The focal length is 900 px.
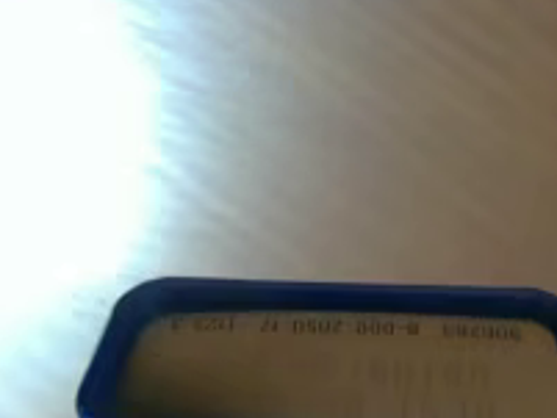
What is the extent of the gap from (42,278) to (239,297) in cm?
15.4

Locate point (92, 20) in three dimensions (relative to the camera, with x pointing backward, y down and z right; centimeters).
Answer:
(-18.7, -3.7, -3.7)

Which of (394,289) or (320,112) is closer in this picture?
(394,289)

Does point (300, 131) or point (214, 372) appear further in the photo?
point (300, 131)

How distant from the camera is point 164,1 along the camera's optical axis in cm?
18.2

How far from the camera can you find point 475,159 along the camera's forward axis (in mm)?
182

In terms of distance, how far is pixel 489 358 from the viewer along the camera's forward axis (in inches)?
2.69

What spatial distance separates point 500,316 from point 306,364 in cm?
1.7

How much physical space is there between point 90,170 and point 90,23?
3.3 centimetres

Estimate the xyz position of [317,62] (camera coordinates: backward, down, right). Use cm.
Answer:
(-18.1, -2.8, 0.8)

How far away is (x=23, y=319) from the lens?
0.229 meters

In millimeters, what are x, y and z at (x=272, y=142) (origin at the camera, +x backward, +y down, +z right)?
(-191, -13, -1)

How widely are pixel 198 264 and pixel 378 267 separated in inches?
1.65

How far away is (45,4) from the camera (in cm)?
18.8

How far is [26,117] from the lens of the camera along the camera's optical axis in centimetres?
20.2

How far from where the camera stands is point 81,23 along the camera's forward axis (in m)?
0.188

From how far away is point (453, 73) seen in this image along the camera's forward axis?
175 millimetres

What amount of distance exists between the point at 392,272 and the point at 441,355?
0.130 m

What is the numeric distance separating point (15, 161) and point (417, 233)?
91mm

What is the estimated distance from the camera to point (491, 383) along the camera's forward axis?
66mm

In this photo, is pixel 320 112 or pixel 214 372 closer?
pixel 214 372
